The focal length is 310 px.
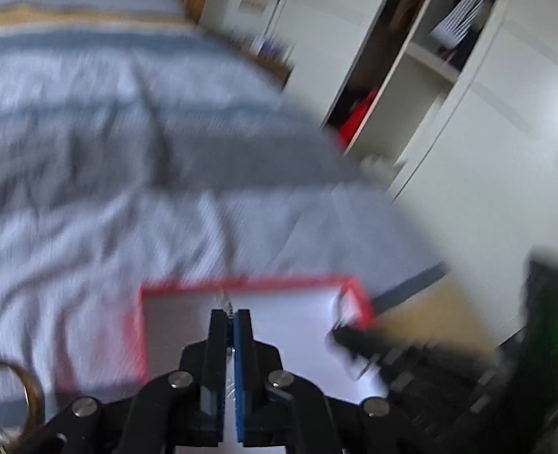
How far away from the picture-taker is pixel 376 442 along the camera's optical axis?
0.182 feet

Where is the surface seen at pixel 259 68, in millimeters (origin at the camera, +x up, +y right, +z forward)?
(852, -82, 1509)

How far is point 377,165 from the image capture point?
1458 millimetres

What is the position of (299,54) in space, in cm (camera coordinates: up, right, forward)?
(96.3, 14.8, 154.8)

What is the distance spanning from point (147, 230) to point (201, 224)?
5.8cm

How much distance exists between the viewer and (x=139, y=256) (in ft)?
0.85

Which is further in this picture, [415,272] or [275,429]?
[415,272]

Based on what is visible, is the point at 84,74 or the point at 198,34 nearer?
the point at 84,74

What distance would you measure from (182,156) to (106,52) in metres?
0.49

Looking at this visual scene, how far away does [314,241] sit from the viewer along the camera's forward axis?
36.8cm

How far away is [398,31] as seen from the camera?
1.14 metres

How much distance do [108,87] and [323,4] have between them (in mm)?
1402

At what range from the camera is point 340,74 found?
4.456 ft

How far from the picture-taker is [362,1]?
114.5 centimetres

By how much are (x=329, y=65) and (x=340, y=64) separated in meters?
0.07

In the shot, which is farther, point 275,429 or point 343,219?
point 343,219

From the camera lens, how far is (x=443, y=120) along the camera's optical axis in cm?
100.2

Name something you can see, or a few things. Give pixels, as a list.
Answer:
- wardrobe [487, 74]
